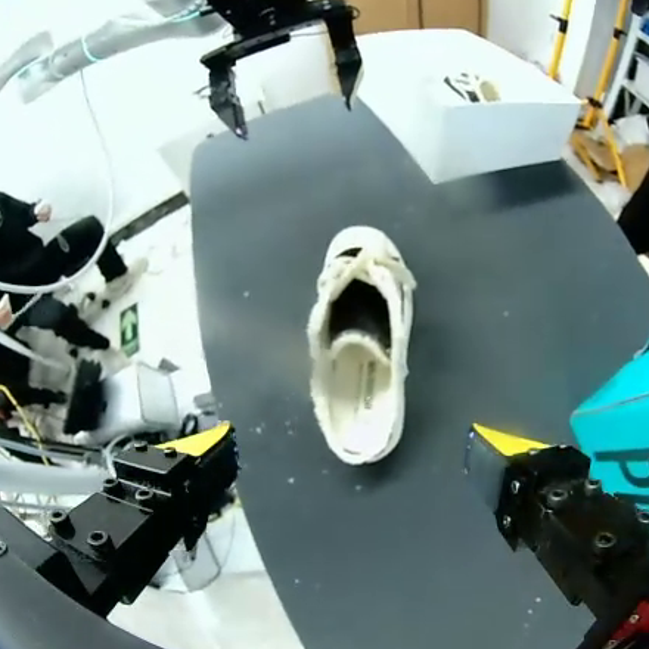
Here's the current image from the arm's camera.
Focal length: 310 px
(1) Measuring distance in pixels from the image's bottom edge, which of the sneaker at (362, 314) or the shoebox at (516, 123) is closer?
Solution: The sneaker.
(2) If a hook dragged the shoebox horizontally until it reached the nearer side edge of the picture, would it move right or left?
Solution: Right.
(3) Pushing the shoebox from its right side in the image, would it travel toward the middle or the edge of the photo?
Solution: The middle.
